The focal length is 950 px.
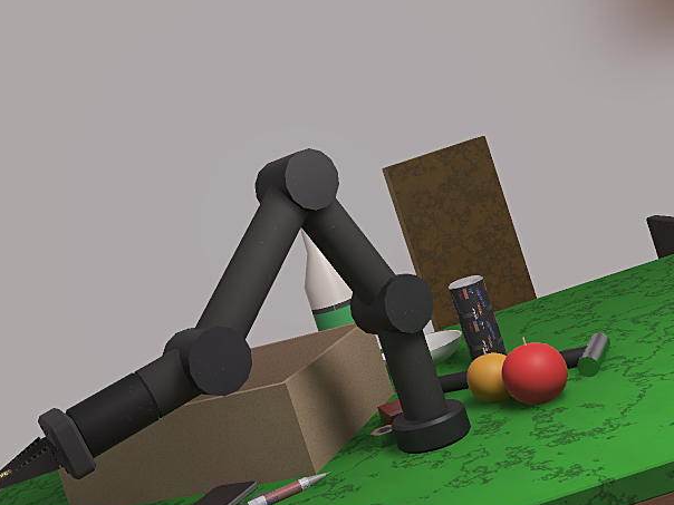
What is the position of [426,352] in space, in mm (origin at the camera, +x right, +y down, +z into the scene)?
(107, 120, 1148)

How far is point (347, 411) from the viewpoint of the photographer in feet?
4.27

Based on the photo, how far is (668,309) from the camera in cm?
143.1

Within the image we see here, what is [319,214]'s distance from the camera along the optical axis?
1.09 metres

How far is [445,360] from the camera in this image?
156.0 centimetres

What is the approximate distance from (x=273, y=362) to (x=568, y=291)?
23.97 inches

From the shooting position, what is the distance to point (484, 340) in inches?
55.46

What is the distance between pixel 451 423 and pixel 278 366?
0.44 metres

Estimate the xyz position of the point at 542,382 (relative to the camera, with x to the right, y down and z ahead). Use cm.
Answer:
(24.4, 15.5, 114.3)

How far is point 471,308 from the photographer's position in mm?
1405

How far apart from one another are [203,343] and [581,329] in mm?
731

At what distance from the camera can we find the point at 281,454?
1196mm

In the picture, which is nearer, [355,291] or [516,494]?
[516,494]

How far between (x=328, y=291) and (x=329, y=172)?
0.43 meters

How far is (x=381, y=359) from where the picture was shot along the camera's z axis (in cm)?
144.2

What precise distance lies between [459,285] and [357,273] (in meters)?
0.33

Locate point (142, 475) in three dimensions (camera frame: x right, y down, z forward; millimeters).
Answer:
(-264, 302, 1288)

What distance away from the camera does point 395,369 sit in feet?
3.76

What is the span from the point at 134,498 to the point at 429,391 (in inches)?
17.78
